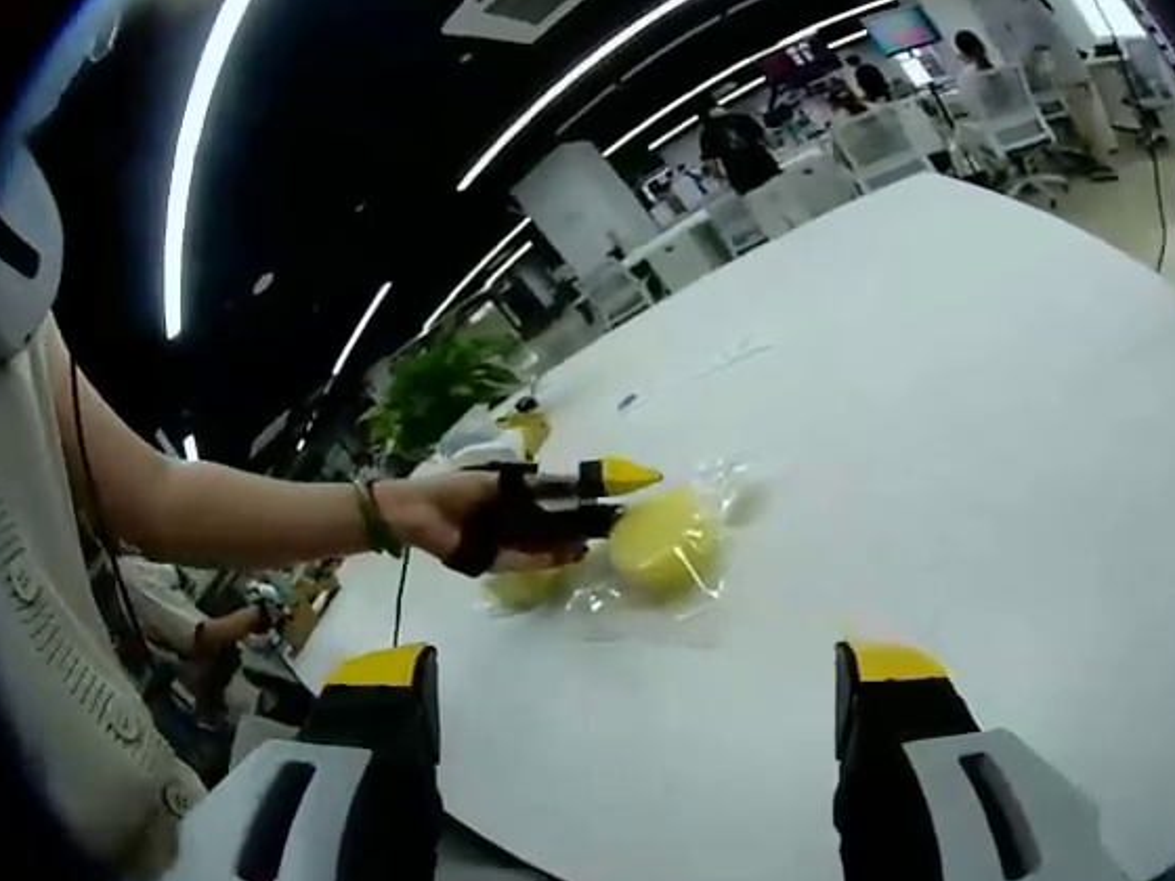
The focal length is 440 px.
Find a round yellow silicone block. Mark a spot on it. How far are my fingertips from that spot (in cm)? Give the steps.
Where the fingertips would meet: at (672, 637), depth ≈ 12.8 cm
Round yellow silicone block: at (666, 538), depth ≈ 31.4 cm
Forward = object depth − fingertip depth = 31.4 − 12.8 = 18.6 cm
Right of the fingertips ≈ 1.1 cm
Down from the fingertips ≈ 0.3 cm
Distance = √(forward² + right² + down²) = √(18.6² + 1.1² + 0.3²) = 18.6 cm
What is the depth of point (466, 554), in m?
0.331
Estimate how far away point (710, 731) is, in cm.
21.0
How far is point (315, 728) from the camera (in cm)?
6.0
